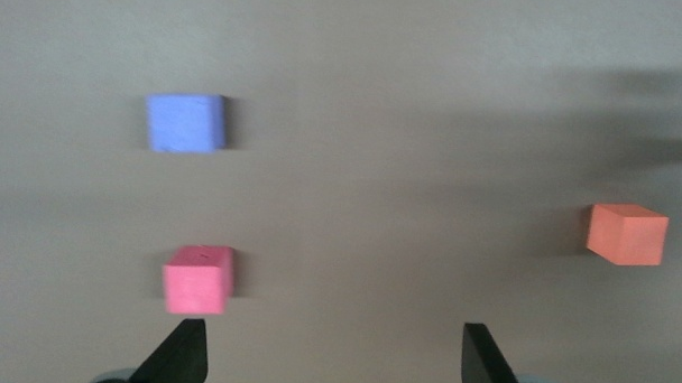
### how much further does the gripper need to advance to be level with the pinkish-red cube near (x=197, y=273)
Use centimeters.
31.6 cm

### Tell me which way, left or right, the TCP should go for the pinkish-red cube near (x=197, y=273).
left

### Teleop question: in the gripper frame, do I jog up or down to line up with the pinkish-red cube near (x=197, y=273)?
down

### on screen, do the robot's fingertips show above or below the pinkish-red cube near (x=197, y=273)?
below

